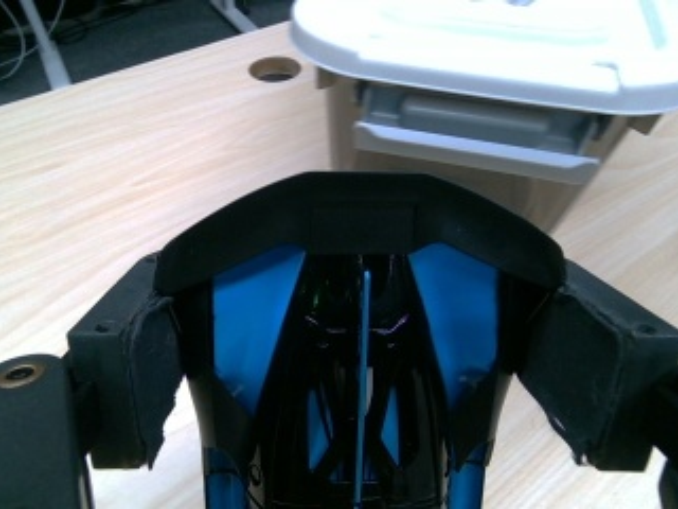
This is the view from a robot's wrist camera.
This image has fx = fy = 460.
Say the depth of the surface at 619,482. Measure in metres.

Roughly 0.207 m.

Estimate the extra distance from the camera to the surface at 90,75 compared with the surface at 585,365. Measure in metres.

The surface at 90,75 is 1.509 m farther back.

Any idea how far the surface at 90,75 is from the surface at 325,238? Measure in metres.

Around 1.867 m.

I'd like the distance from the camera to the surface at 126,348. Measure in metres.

About 0.062 m from the camera.

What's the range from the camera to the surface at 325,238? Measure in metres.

The camera is 0.072 m from the surface at 325,238.

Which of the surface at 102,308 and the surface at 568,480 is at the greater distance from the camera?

Looks like the surface at 568,480.

